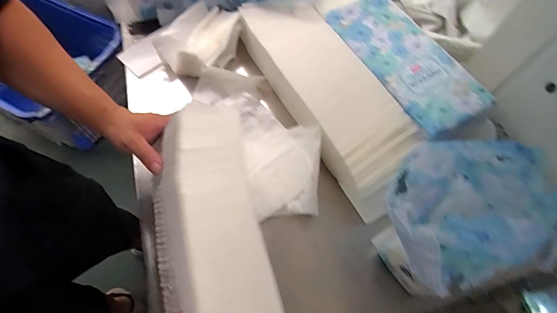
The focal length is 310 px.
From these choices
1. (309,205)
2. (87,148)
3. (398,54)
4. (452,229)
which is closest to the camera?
(452,229)

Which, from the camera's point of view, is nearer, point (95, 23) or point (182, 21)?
point (182, 21)

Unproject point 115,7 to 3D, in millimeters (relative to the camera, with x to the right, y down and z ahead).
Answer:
(-385, -351, 726)

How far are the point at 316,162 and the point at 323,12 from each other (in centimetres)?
33.6

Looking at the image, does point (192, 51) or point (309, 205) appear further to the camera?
point (192, 51)

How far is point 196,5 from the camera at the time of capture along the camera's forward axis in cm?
68.0

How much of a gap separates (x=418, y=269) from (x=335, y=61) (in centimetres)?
40.7

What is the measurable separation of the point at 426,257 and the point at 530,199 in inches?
5.71

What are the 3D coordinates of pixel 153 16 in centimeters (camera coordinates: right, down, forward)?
(-30.1, -33.4, 74.2)

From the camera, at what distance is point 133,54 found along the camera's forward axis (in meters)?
0.690

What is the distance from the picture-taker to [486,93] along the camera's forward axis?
576 mm

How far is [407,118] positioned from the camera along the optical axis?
57.5 centimetres

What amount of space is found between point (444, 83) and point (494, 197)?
24.6 cm

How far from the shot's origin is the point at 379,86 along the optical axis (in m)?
0.598

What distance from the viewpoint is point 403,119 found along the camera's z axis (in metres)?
0.580

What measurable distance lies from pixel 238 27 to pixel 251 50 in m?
0.056

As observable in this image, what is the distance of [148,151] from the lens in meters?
0.429

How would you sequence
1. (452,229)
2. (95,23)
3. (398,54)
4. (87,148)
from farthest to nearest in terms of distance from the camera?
(87,148), (95,23), (398,54), (452,229)

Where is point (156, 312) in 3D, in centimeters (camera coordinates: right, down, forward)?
(-19.2, 24.5, 49.5)

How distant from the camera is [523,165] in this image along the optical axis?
365 millimetres

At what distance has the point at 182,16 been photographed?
66.4cm

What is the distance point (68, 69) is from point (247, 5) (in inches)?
15.09

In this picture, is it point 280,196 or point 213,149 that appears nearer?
point 213,149
